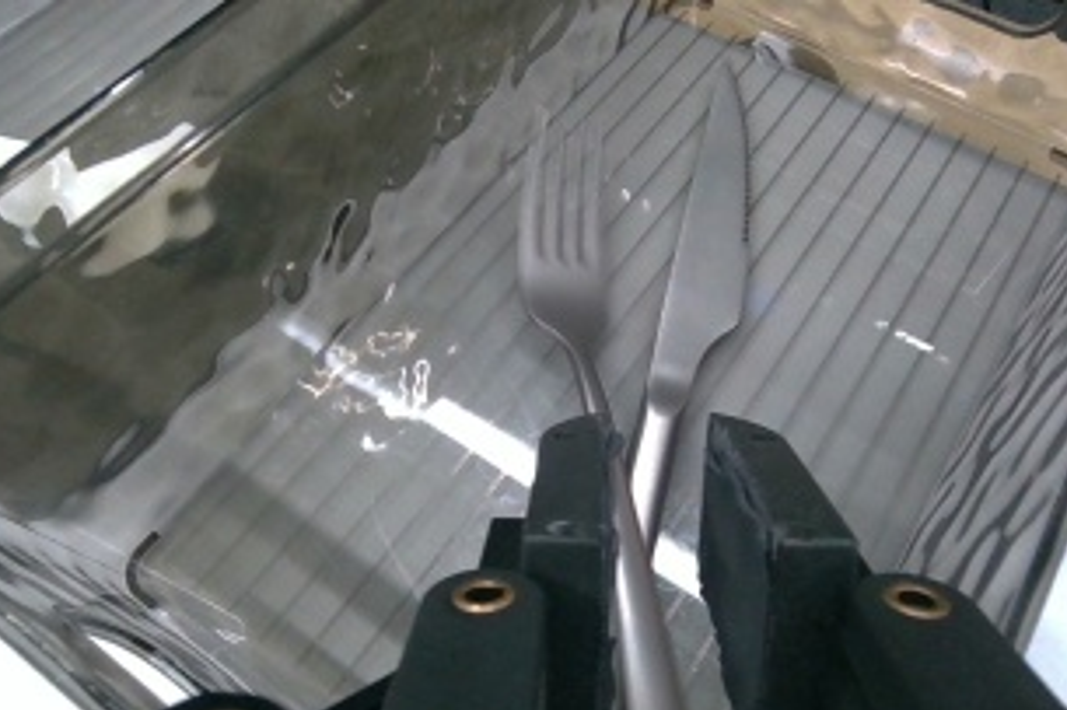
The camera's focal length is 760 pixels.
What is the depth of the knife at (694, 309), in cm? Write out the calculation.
True size ≈ 1.9 cm
Edges: (667, 303), (735, 318)
Size in pixels = √((735 - 667)² + (318 - 303)²) = 70 px
Distance from the camera = focal length · true size / size in pixels = 760 · 1.9 / 70 = 20.6 cm
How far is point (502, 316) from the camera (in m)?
0.204
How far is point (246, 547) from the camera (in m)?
0.179
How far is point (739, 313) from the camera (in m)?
0.203
